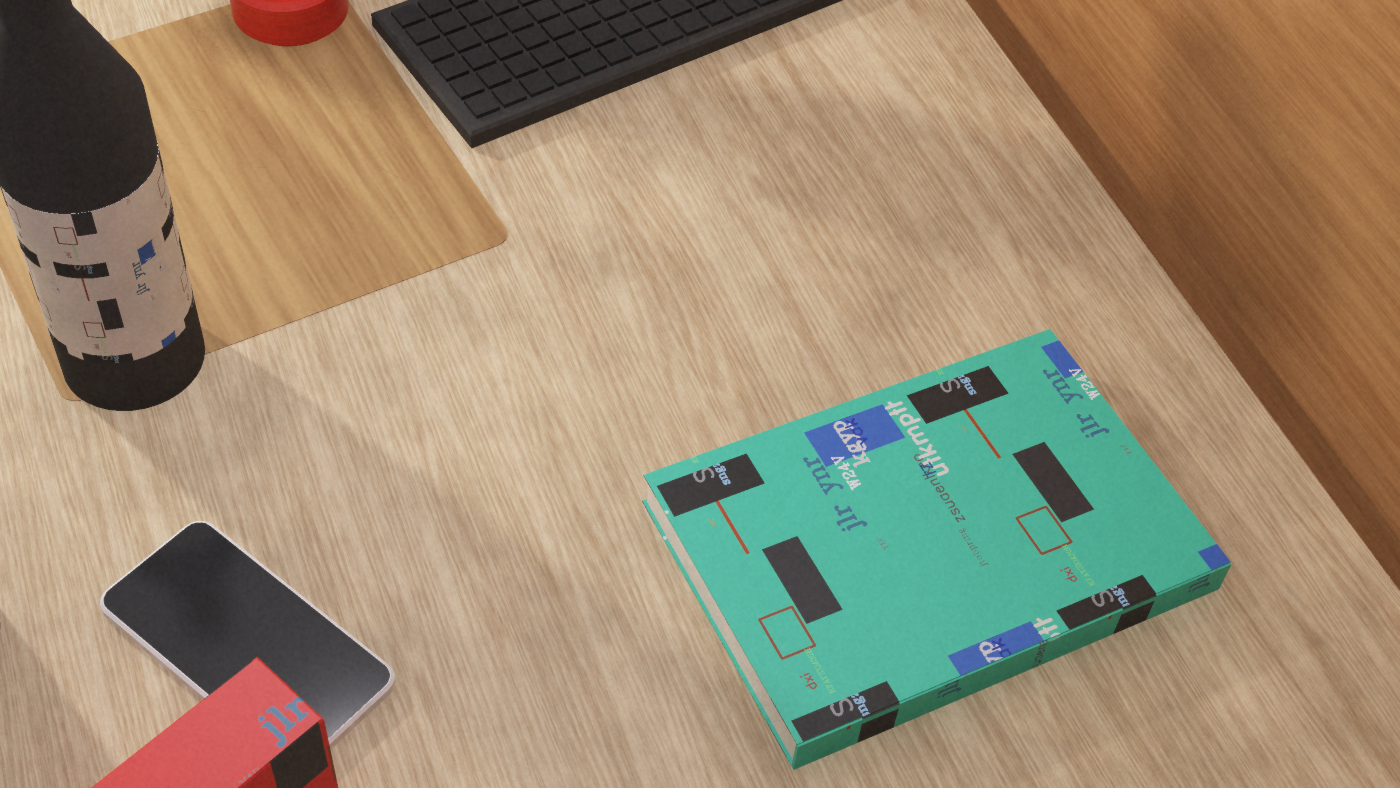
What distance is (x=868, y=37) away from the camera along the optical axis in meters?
1.220

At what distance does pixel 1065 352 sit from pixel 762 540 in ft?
0.702

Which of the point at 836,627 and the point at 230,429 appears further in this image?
the point at 230,429

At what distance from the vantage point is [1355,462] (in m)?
1.034

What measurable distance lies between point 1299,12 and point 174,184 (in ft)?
2.097

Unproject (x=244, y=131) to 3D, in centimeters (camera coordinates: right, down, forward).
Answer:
(-27.6, -15.9, 113.4)

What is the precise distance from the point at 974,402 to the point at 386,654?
0.336 meters

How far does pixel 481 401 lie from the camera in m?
1.015

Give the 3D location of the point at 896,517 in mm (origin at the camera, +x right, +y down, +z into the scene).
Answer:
(100, 63, 952)

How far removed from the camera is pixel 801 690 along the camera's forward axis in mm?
886

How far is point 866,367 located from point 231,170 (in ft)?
1.297

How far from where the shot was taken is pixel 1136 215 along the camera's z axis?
1183mm

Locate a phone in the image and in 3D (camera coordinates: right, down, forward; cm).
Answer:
[239, 619], at (-22.4, 11.0, 91.2)

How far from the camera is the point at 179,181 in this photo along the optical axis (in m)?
1.105

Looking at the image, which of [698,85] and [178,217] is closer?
[178,217]

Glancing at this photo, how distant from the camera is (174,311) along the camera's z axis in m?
0.967

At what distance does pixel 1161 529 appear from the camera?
37.64 inches
